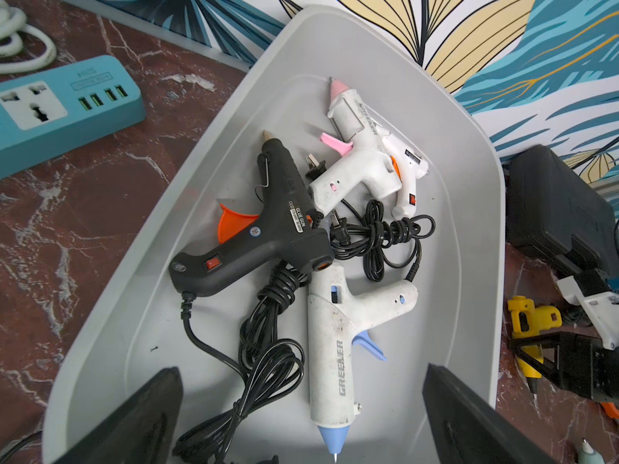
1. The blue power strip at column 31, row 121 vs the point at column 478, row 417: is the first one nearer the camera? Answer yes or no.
No.
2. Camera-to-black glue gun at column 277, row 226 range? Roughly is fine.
From where the picture was taken, the black glue gun at column 277, row 226 is about 9 inches away.
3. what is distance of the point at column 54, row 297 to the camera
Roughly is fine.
The point at column 54, row 297 sits 8 inches from the camera.
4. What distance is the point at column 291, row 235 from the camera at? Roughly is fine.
The z-distance from the camera to the point at column 291, row 235 is 9 inches.
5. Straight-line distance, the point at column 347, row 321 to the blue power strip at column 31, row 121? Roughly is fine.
The real-world distance between the point at column 347, row 321 and the blue power strip at column 31, row 121 is approximately 12 inches.
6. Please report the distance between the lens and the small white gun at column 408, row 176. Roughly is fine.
The small white gun at column 408, row 176 is at a depth of 15 inches.
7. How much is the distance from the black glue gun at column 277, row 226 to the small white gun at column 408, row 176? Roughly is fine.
The distance separating the black glue gun at column 277, row 226 and the small white gun at column 408, row 176 is roughly 9 inches.
